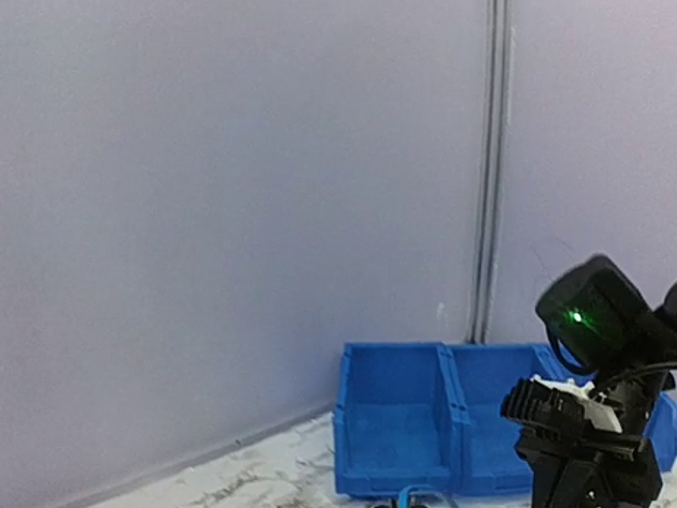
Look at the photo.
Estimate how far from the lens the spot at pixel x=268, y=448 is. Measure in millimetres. Approximately 678mm.
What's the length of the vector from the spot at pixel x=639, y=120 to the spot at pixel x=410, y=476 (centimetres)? Approximately 62.6cm.
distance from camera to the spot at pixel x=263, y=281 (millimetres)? Approximately 681mm.
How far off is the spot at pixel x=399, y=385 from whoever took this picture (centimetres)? Approximately 75.6cm.
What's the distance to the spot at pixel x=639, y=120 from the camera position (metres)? Approximately 0.655m.
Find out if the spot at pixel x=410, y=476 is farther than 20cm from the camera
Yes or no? Yes.
